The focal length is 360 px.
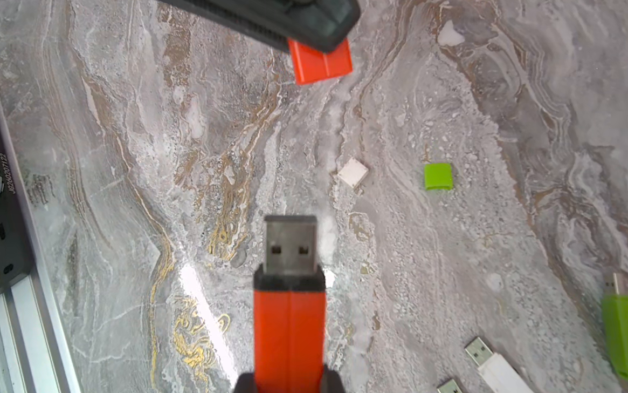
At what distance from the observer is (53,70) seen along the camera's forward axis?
351mm

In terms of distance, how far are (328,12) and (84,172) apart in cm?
31.0

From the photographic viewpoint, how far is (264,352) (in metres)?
0.079

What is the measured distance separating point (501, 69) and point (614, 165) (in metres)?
0.095

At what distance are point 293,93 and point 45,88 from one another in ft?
0.863

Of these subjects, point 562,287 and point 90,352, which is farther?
point 90,352

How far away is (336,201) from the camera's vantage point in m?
0.281

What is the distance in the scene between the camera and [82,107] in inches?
13.21

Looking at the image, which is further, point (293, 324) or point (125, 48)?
point (125, 48)

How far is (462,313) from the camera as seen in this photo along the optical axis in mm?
253

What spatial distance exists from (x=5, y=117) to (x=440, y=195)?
426 mm

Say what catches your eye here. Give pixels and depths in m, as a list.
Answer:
- white cap [353,171]: 0.277 m
- orange-red usb drive [290,341]: 0.079 m
- green drive [622,336]: 0.224 m
- small red cover [322,64]: 0.104 m
- green cap [437,177]: 0.266 m

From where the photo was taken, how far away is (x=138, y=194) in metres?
0.306

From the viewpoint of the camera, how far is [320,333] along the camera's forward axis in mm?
80

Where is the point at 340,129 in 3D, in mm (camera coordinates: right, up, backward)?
(20, 50, -292)

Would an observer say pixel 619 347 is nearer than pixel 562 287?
Yes

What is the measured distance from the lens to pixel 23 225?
31.6 centimetres

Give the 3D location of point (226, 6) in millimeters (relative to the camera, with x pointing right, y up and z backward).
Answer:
(-24, 47, -94)
